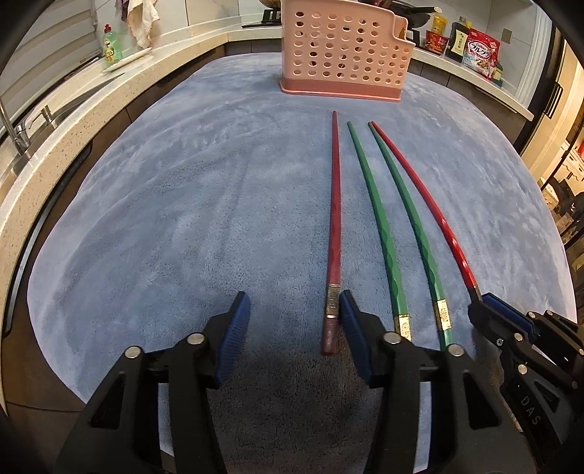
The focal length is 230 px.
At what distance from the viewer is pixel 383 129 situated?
22.0cm

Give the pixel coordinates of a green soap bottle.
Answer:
(111, 45)

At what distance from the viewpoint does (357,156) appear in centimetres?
19.0

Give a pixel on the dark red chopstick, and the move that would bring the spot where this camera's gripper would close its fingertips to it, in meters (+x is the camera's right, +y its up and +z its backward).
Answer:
[334, 226], offset (0.028, 0.042, -0.016)

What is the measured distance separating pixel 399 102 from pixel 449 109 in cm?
14.0

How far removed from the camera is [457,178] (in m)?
0.188

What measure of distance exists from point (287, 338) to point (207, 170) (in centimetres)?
14.4

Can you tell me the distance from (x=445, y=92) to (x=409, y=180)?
1.454ft

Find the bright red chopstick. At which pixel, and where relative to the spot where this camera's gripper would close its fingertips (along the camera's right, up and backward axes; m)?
(431, 204), offset (0.117, 0.062, -0.032)

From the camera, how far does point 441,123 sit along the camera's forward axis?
25.2 cm

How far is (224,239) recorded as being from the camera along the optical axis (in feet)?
0.465

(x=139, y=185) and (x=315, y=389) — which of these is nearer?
(x=315, y=389)

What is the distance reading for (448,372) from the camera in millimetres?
52

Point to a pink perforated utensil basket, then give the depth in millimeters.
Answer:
(343, 50), 206 millimeters

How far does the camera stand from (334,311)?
0.118 m

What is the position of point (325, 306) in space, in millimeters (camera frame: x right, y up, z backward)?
(18, -39, -121)

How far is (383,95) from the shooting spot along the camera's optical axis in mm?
267

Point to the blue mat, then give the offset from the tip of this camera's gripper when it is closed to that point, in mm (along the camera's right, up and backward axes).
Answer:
(182, 218), offset (-80, 48, -19)

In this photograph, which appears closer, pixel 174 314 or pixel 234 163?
pixel 174 314

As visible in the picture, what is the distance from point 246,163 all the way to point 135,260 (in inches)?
4.63

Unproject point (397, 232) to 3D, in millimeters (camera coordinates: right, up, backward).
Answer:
(75, 3, -149)

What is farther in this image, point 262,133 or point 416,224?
point 262,133
